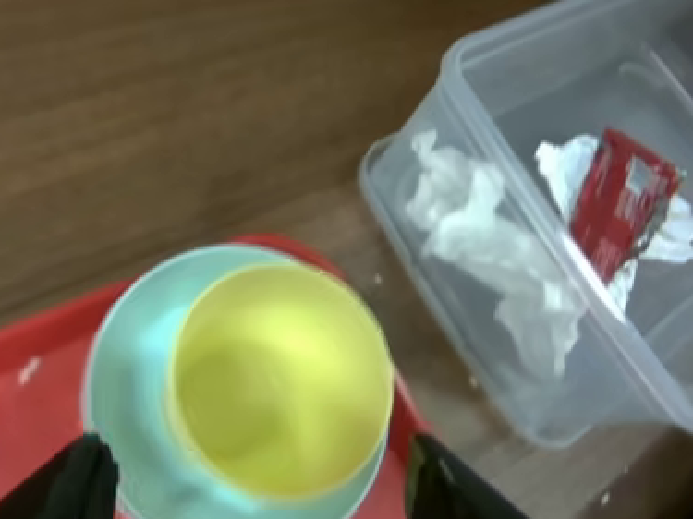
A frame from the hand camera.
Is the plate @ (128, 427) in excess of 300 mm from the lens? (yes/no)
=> no
